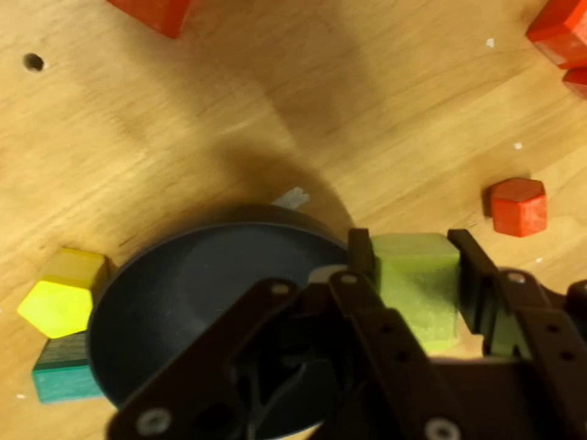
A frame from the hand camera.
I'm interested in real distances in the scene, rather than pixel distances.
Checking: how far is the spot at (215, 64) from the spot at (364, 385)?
218 mm

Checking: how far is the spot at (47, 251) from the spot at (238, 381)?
242 mm

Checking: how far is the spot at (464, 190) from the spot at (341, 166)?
95 mm

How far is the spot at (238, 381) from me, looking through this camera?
94 mm

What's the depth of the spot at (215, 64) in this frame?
259 mm

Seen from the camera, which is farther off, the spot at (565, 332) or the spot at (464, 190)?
the spot at (464, 190)

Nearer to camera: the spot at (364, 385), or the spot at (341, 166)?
the spot at (364, 385)

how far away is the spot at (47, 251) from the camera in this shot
292 mm

